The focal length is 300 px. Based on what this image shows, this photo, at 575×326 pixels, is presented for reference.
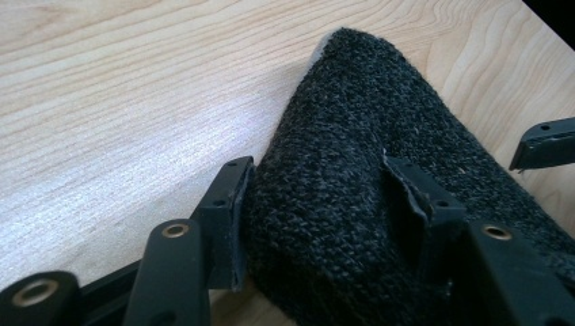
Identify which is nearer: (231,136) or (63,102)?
(63,102)

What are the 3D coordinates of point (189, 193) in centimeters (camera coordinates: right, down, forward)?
(-4.6, 1.4, 13.9)

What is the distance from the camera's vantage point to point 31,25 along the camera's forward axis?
0.13 m

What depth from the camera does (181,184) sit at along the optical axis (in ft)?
0.46

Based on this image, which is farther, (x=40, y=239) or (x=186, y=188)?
(x=186, y=188)

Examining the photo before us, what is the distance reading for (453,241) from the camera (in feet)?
0.24

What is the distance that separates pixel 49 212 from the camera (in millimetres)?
100

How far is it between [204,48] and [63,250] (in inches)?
5.70

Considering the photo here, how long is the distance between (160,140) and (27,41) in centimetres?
6.6

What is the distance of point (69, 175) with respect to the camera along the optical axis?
11.0 cm

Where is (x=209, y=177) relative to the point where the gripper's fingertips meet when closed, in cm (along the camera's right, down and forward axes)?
(-4.9, 0.0, 3.4)

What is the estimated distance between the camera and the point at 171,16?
0.19m

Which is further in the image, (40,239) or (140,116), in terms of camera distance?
(140,116)

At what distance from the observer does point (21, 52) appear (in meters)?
0.12

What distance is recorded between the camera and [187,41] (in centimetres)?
19.0

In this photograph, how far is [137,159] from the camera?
0.431ft

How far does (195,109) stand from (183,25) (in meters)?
0.07

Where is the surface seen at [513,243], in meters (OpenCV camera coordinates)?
(0.049, 0.018, 0.064)

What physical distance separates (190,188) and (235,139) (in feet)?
0.16

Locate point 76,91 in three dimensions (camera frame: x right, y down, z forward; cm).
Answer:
(-9.2, -3.1, 12.8)

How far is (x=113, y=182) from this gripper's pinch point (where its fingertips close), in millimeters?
81

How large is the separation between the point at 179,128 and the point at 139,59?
4.5 centimetres
